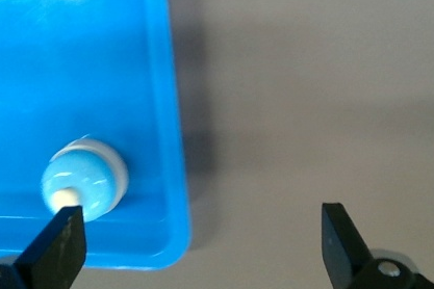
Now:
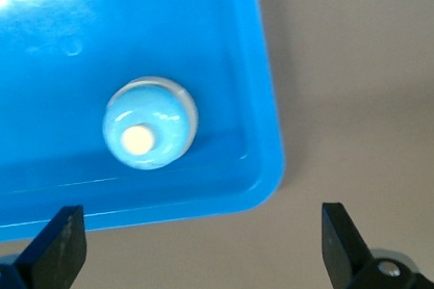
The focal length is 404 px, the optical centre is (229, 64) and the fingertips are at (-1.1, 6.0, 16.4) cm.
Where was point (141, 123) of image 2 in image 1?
[70, 187]
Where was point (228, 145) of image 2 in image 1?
[150, 206]
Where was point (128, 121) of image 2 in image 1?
[60, 182]
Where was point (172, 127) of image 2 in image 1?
[98, 190]
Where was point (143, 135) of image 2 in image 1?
[70, 196]
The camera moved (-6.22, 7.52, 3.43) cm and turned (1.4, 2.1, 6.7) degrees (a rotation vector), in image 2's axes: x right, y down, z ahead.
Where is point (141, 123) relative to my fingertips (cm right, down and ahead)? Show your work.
In image 1: (70, 187)
Lens distortion: small
Without the rotation = (70, 187) rotated by (-1.4, -2.1, -6.7) degrees = (68, 219)
Shift in y = 219 - 123 = 96 px
Pixels from centre = 219 - 64 = 155 px
Depth = (focal length × move down - pixels from centre × move ahead) / shift = (404 × 7.52 - 155 × 3.43) / 96 = (3038.08 - 531.65) / 96 = 2506.43 / 96 = 26.1 cm
Right of the camera = (x - centre x) × depth / focal length = (141 - 229) × 26.1 / 404 = -5.7 cm
Down from the camera = (y - centre y) × depth / focal length = (123 - 64) × 26.1 / 404 = 3.8 cm
From the fingertips = (right, down, depth) - fingertips = (-5.7, 3.8, 26.1) - (-1.1, 6.0, 16.4) = (-4.6, -2.2, 9.7) cm
Would the fingertips close on that exact spot? no
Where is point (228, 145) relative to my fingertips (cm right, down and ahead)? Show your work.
In image 1: (150, 206)
Lens distortion: small
Without the rotation = (150, 206) rotated by (-1.4, -2.1, -6.7) degrees = (152, 228)
Shift in y = 228 - 145 = 83 px
Pixels from centre = 228 - 64 = 164 px
Depth = (focal length × move down - pixels from centre × move ahead) / shift = (404 × 7.52 - 164 × 3.43) / 83 = (3038.08 - 562.52) / 83 = 2475.56 / 83 = 29.8 cm
Right of the camera = (x - centre x) × depth / focal length = (228 - 229) × 29.8 / 404 = -0.1 cm
Down from the camera = (y - centre y) × depth / focal length = (145 - 64) × 29.8 / 404 = 6.0 cm
From the fingertips = (right, down, depth) - fingertips = (-0.1, 6.0, 29.8) - (-1.1, 6.0, 16.4) = (1.0, 0.0, 13.4) cm
Would the fingertips close on that exact spot? no
